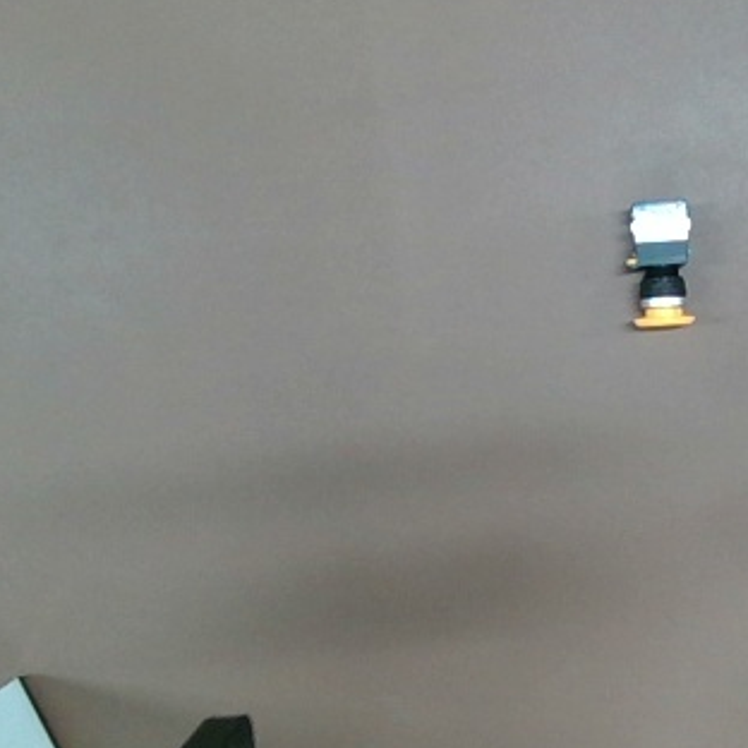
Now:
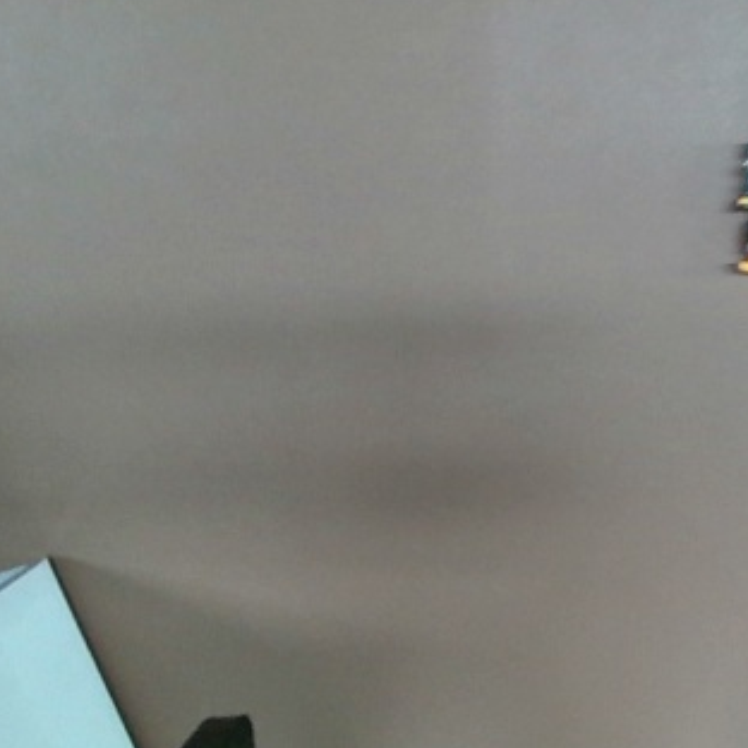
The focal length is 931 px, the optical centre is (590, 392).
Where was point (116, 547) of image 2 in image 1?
[83, 659]
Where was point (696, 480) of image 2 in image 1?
[627, 532]
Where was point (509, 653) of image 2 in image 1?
[470, 724]
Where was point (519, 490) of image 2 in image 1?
[459, 561]
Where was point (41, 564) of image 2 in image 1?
[12, 683]
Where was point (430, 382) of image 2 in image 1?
[363, 466]
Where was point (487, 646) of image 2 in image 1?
[448, 719]
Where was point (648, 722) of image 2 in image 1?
out of view
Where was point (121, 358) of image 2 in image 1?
[74, 476]
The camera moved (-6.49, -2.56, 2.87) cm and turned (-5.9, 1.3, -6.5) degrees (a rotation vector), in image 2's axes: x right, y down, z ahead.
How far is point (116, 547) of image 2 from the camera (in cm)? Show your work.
In image 1: (83, 659)
Lens distortion: small
Corrected for the turn = (83, 659) rotated by (5.9, -1.3, 6.5) degrees = (45, 502)
Parallax in x = 45 - 116 = -71 px
Pixels from centre = 45 - 590 = -545 px
Depth = (focal length * move right - pixels from centre * move ahead) / parallax = (931 * (-6.49) - (-545) * 2.87) / (-71) = (-6042.19 - (-1564.15)) / (-71) = -4478.04 / (-71) = 63.1 cm
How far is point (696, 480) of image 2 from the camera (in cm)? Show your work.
In image 1: (627, 532)
Lens distortion: small
Corrected for the turn = (627, 532) rotated by (5.9, -1.3, 6.5) degrees = (595, 437)
Parallax in x = 595 - 696 = -101 px
Pixels from centre = 595 - 590 = 5 px
Depth = (focal length * move right - pixels from centre * move ahead) / parallax = (931 * (-6.49) - 5 * 2.87) / (-101) = (-6042.19 - 14.35) / (-101) = -6056.54 / (-101) = 60.0 cm
